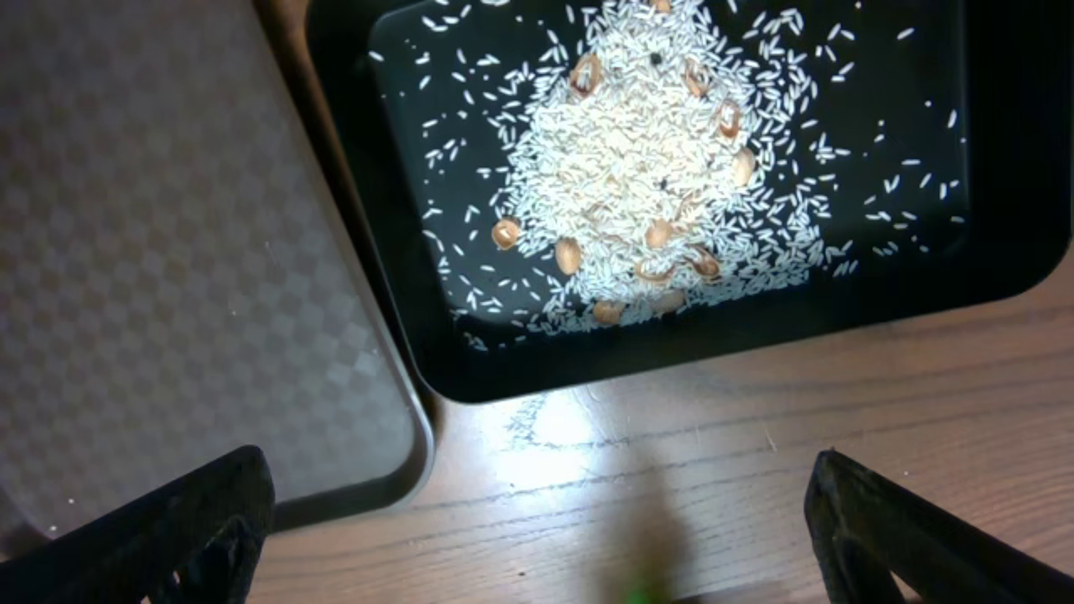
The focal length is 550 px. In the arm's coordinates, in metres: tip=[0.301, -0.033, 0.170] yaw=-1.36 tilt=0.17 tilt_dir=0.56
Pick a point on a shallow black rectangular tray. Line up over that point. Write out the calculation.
Shallow black rectangular tray: pixel (1009, 41)
Where the gripper would land: (555, 275)
Gap right in the image ≈ 0.175 m
Gap up in the image ≈ 0.102 m
Image right, in the arm's axes = (cos(yaw), sin(yaw)) = (cos(-1.36), sin(-1.36)) = (0.209, -0.978)
Image up, in the arm's axes = (-sin(yaw), cos(yaw)) = (0.978, 0.209)
Move = gap right × image right + gap up × image up = 0.175 × (0.209, -0.978) + 0.102 × (0.978, 0.209) = (0.136, -0.150) m
New position = tip + move = (0.301, -0.033) + (0.136, -0.150) = (0.437, -0.183) m
Distance to move = √(0.136² + (-0.150)²) = 0.202 m
Lined up already (within 0.02 m)? 0.202 ≥ 0.02, so no
